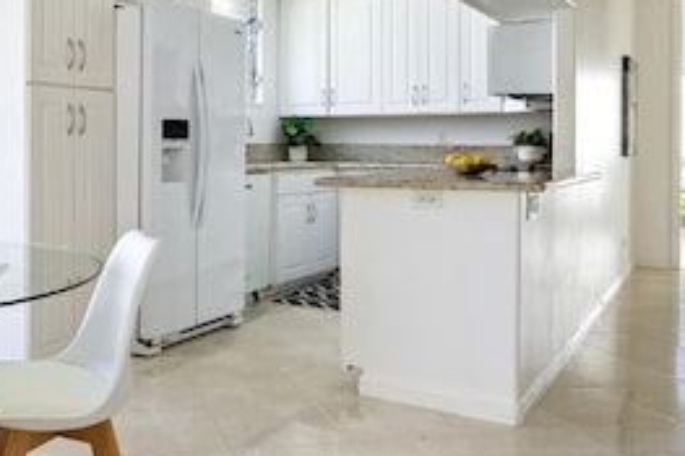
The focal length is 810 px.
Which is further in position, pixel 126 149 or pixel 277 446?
pixel 126 149

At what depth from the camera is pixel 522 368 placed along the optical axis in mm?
3360

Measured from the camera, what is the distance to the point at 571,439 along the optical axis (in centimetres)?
317

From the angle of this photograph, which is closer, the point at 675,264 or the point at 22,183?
the point at 22,183

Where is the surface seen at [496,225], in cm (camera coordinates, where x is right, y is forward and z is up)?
(57, 330, 2)

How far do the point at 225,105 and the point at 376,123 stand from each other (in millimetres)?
2533

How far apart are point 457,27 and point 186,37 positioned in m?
2.74

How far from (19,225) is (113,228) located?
0.62m

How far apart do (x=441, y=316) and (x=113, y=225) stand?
5.56 feet

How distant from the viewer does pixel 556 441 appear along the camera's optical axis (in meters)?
3.13

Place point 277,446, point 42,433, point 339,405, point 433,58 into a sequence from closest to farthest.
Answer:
point 42,433, point 277,446, point 339,405, point 433,58

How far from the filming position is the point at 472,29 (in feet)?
20.5

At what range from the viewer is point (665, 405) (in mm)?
3627

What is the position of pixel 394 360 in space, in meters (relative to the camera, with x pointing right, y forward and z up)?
(0.20, 3.52, -0.55)

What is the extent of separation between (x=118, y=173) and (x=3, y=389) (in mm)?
2212

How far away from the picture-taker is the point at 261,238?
5.53m

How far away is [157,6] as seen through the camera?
4.00m

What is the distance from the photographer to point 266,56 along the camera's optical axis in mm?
6734

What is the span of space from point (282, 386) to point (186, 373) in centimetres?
48

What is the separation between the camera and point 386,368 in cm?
354

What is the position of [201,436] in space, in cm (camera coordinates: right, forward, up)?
(-53, 294, -76)

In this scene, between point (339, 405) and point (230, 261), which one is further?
point (230, 261)

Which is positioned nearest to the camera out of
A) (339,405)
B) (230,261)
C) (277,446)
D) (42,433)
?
(42,433)
